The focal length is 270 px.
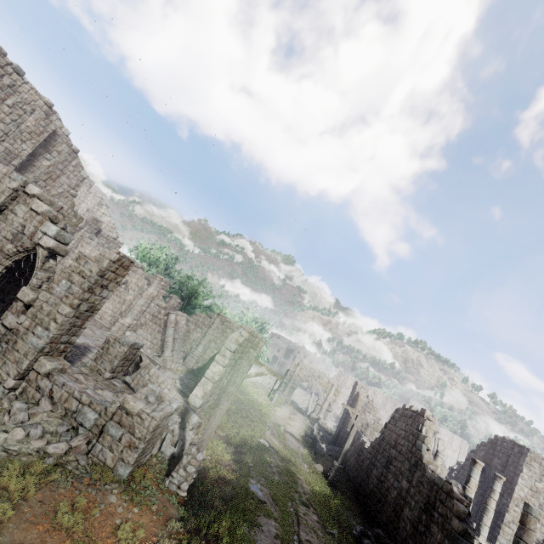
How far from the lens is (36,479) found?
6250 millimetres

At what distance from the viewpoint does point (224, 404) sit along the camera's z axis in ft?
31.4

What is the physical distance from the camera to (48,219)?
1077cm

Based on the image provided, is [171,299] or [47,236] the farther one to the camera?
[171,299]

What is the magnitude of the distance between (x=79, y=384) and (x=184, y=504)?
22.1 ft

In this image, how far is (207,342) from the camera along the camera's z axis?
2777cm

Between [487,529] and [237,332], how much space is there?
18993 millimetres

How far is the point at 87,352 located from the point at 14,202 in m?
8.66

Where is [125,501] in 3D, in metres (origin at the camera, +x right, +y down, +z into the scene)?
(-3.90, 6.09, 7.23)

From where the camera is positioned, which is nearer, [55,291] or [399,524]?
[55,291]

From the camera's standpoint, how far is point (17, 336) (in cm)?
910

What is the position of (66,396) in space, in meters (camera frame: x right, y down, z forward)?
(-6.63, 4.02, 8.78)

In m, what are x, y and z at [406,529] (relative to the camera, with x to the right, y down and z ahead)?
(6.21, 11.86, 12.55)

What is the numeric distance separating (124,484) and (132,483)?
43 cm

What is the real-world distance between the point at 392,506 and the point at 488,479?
13570mm

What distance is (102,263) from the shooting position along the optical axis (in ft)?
32.2

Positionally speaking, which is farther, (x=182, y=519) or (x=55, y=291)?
(x=55, y=291)

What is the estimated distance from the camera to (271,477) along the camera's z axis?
13070 millimetres

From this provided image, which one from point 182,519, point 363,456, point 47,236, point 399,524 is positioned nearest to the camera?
point 182,519

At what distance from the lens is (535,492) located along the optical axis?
61.4ft

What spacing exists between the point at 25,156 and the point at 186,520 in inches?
950

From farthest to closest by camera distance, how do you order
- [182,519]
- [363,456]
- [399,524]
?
[363,456], [399,524], [182,519]

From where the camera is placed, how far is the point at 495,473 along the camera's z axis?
1712 centimetres
